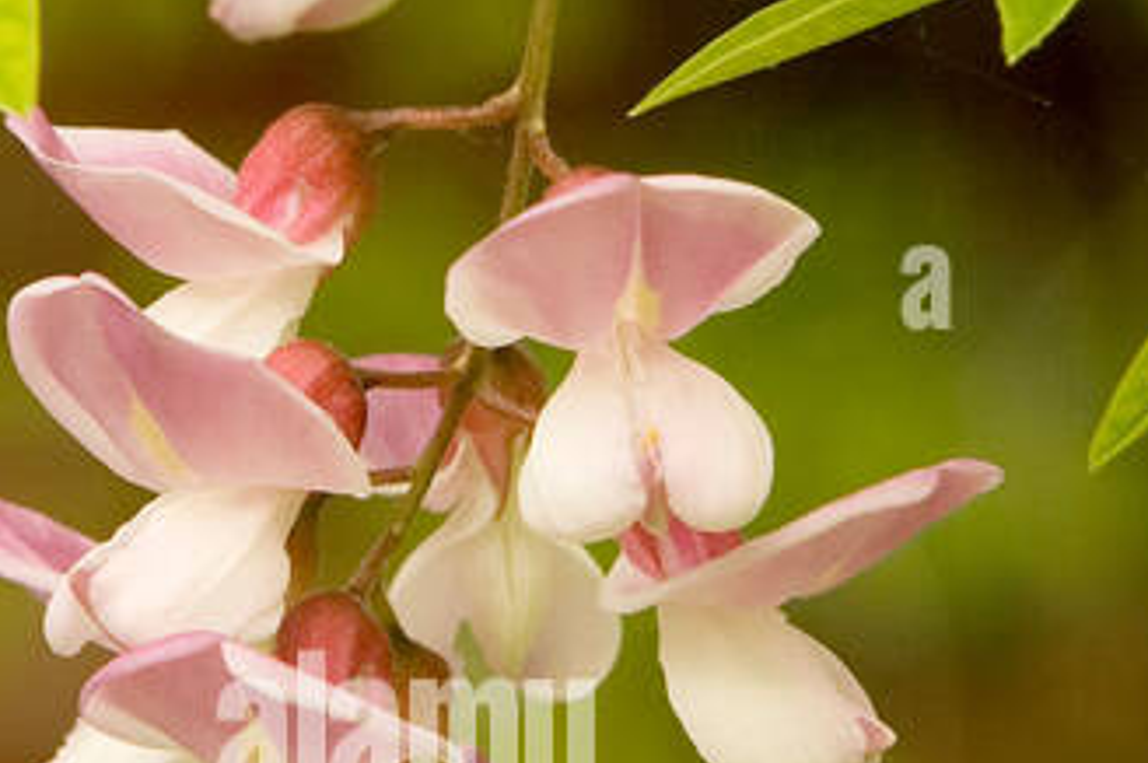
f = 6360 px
1. Give the depth of the pink and white flower cluster seen at (442, 568) relative to the camera.
1) 589 millimetres
2) 225 millimetres
3) 364 millimetres
3)
2. length the pink flower petal seen at (817, 544) please
1) 23 millimetres
2) 48 millimetres
3) 100 millimetres
1)
3. Could you work out the distance between the pink flower petal seen at (817, 544) and the pink and white flower cluster seen at (442, 568)? (in millimetres)
22 millimetres
